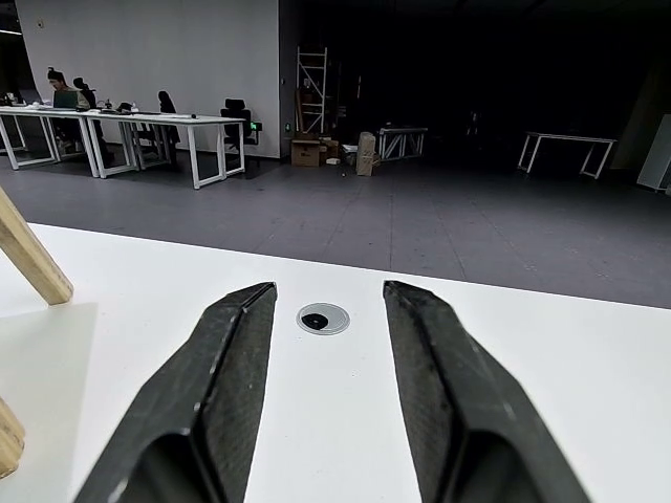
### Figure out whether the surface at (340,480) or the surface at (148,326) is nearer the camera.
surface at (340,480)

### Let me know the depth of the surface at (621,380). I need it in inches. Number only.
11.9

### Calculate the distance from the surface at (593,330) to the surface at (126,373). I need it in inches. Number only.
19.3

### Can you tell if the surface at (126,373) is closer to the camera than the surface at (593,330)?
yes

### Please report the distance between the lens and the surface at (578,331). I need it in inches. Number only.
14.3

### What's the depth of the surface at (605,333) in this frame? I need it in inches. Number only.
14.3

